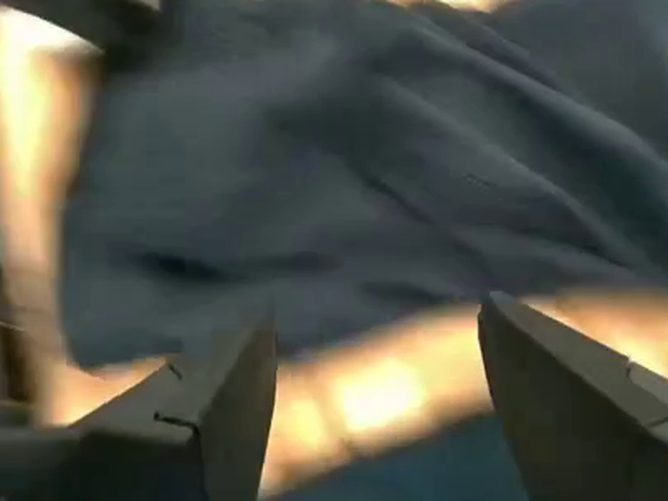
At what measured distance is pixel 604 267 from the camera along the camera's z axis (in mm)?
292

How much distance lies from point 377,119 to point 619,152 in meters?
0.134

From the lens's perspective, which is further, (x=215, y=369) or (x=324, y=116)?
(x=324, y=116)

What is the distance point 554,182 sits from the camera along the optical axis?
304mm

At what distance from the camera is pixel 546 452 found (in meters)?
0.083

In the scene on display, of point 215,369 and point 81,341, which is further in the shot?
point 81,341

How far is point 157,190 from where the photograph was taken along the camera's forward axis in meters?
0.304

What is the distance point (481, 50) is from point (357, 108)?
0.085 metres

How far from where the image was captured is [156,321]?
288 mm

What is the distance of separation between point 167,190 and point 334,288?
0.109m

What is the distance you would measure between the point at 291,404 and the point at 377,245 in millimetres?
97

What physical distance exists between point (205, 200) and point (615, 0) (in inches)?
10.79

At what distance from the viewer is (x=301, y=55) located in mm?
332

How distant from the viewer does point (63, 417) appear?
0.279m

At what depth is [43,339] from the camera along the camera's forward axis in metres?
0.292

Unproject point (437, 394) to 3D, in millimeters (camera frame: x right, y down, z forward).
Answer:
(55, 76, 286)

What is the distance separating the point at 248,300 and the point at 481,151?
156 mm

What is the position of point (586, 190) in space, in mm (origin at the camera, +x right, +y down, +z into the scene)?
(142, -33, 298)

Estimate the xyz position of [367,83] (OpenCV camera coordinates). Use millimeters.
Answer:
(21, -102, 324)

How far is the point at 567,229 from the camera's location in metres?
0.305
